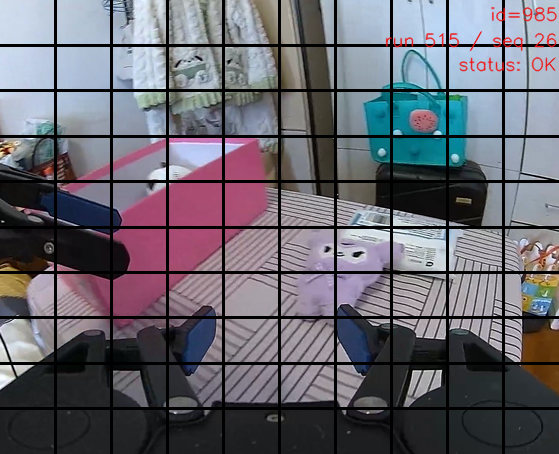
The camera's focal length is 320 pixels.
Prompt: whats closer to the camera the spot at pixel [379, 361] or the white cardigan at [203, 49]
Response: spot at pixel [379, 361]

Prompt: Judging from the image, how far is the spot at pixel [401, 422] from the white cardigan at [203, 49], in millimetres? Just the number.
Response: 1164

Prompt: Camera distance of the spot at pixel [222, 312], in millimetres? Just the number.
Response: 302

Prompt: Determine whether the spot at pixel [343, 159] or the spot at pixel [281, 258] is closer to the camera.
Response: spot at pixel [281, 258]

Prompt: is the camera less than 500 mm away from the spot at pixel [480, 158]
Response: Nope

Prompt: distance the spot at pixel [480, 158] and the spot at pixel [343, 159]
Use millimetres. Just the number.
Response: 515

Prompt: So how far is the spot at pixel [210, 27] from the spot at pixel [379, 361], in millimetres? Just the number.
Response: 1216

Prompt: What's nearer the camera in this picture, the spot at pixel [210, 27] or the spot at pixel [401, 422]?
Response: spot at pixel [401, 422]

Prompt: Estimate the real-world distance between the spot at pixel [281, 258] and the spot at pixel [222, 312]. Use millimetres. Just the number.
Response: 101

